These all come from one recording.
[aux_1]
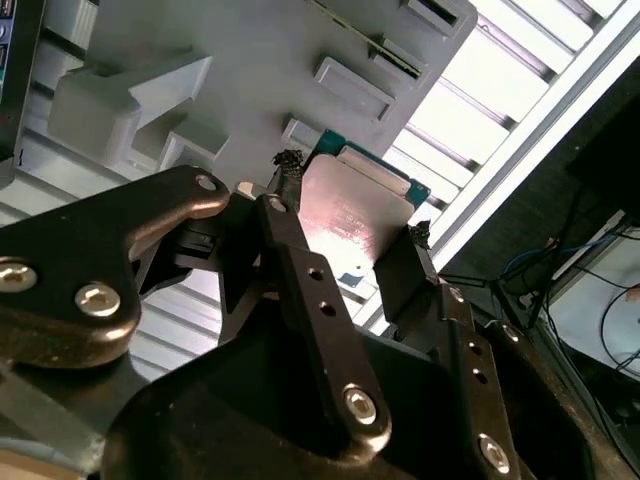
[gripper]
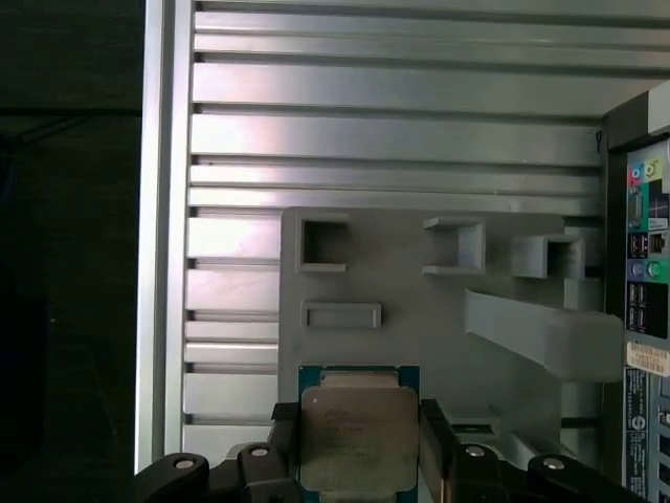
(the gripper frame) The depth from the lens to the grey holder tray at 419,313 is 315 mm.
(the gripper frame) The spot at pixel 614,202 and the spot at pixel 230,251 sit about 292 mm from each other.
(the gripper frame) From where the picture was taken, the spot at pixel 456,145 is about 324 mm away.
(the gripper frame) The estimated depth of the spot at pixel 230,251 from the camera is 320 mm.
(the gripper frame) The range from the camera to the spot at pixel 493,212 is 318 mm.
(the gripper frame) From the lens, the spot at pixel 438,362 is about 315 mm away.
